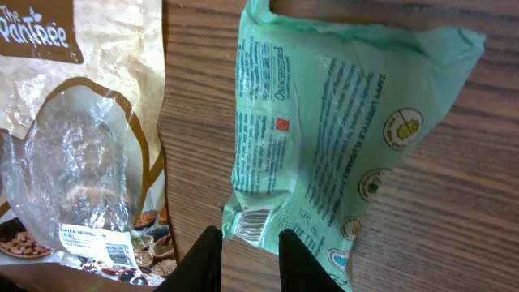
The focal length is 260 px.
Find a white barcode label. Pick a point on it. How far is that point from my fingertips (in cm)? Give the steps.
Where the fingertips would meet: at (256, 241), depth ≈ 9.5 cm
White barcode label: at (103, 244), depth ≈ 17.5 cm
Ahead = object depth − fingertip depth = 17.5 − 9.5 = 8.0 cm
Right of the fingertips ≈ -10.3 cm
Down from the fingertips ≈ 3.2 cm
Distance = √(ahead² + right² + down²) = √(8.0² + (-10.3)² + 3.2²) = 13.4 cm
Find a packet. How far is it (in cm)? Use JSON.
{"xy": [82, 52], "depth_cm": 13.9}
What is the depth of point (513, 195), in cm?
10.3
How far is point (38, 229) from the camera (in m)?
0.180
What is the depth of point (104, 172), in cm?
16.1
